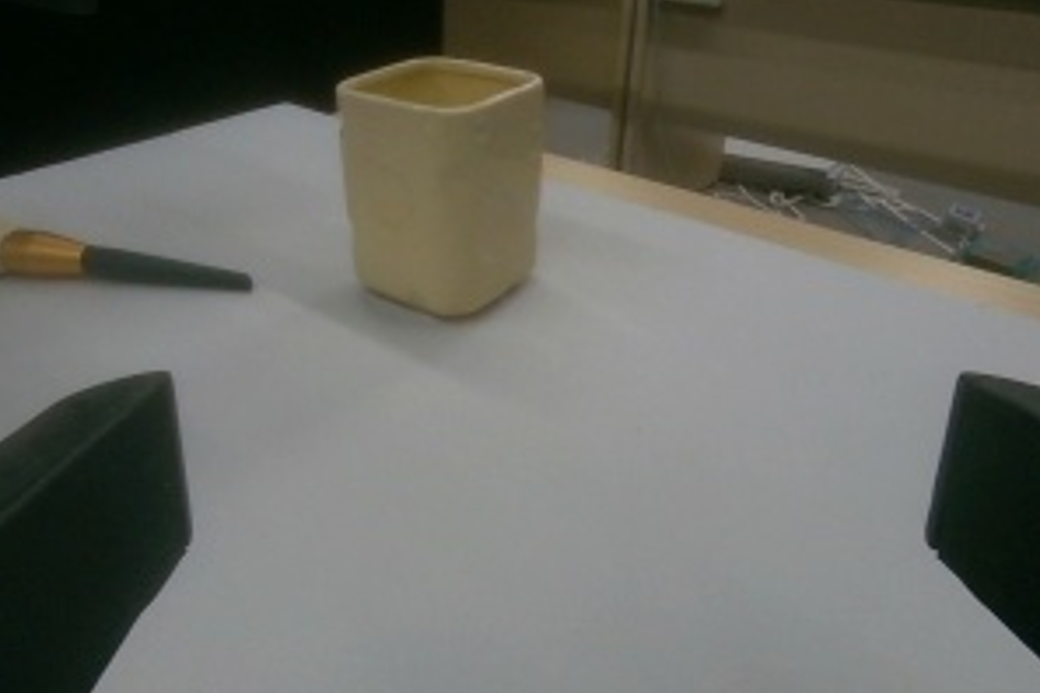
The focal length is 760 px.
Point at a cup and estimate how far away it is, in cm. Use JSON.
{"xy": [439, 113], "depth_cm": 32.3}
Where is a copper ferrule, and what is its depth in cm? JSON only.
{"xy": [36, 253], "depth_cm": 41.2}
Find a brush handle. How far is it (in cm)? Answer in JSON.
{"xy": [110, 264], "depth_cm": 41.4}
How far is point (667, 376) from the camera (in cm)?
34.7
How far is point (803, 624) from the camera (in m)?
0.235
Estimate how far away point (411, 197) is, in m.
0.352
